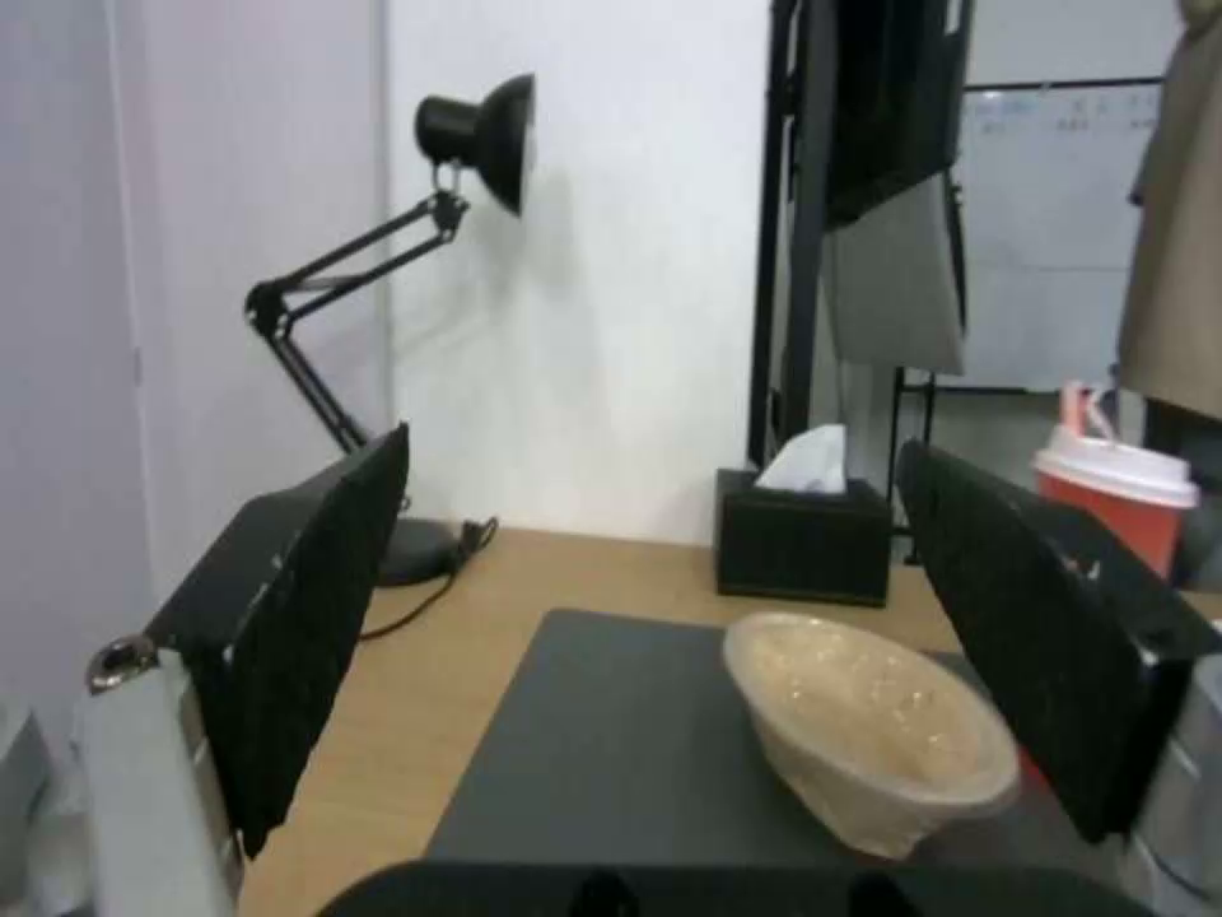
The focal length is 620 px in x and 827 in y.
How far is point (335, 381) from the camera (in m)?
0.914
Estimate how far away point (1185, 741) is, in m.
0.073
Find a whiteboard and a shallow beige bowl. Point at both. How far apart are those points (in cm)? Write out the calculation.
Whiteboard: at (1050, 157), depth ≈ 238.3 cm
Shallow beige bowl: at (880, 740), depth ≈ 45.5 cm
Offset in the image plane ≈ 185.1 cm
Depth offset = 238.3 - 45.5 = 192.8 cm
Straight-line distance = √(offset in the image plane² + depth offset²) = √(185.1² + 192.8²) = 267.3 cm
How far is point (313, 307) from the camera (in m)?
0.739
